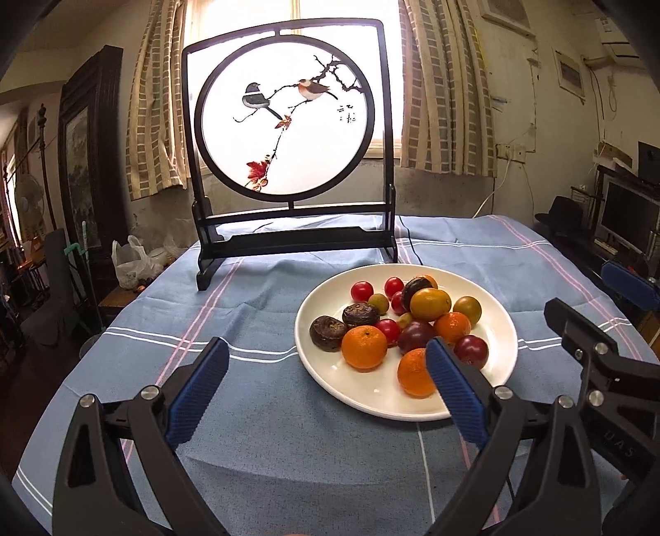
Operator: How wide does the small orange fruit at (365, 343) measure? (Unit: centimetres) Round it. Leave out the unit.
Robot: 4
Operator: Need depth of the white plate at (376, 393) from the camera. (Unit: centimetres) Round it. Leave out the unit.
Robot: 21
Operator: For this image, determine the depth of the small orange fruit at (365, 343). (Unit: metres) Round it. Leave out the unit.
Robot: 0.23
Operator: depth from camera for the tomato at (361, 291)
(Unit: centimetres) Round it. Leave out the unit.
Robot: 33
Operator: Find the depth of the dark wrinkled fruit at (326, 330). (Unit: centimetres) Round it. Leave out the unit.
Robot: 26
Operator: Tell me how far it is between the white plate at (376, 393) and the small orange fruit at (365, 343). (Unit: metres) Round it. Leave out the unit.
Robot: 0.05
